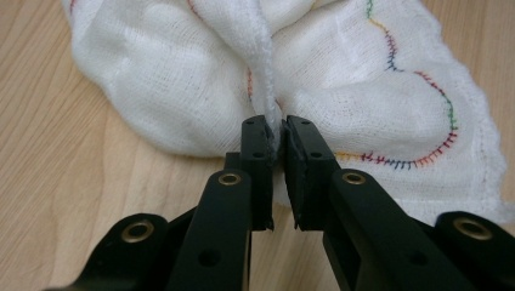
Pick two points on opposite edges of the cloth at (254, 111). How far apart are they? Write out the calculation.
Actual size ≈ 15.2 cm
Endpoints: (119, 111), (487, 111)
Size in pixels = 487 - 119 = 368 px
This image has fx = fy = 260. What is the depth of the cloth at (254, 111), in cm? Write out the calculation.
Distance from the camera = focal length · actual size / size in pixels = 260 · 15.2 / 368 = 10.7 cm
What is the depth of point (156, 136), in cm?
10.9
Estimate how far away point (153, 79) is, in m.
0.106
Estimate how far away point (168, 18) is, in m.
0.111
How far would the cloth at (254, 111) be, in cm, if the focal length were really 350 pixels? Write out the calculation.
Distance from the camera = focal length · actual size / size in pixels = 350 · 15.2 / 368 = 14.5 cm
